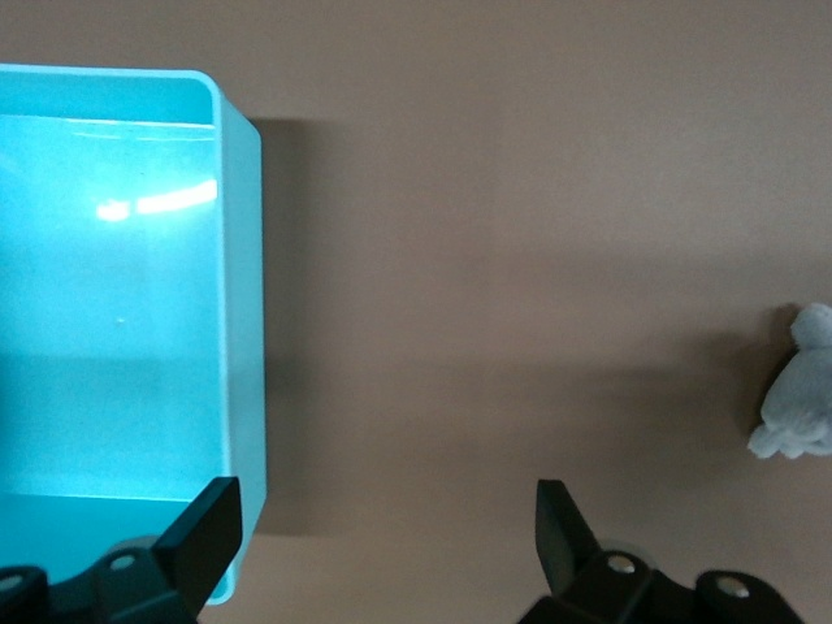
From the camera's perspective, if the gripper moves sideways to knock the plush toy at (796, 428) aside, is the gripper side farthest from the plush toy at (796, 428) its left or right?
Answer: Left.
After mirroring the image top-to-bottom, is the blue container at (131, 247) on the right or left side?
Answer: Left.
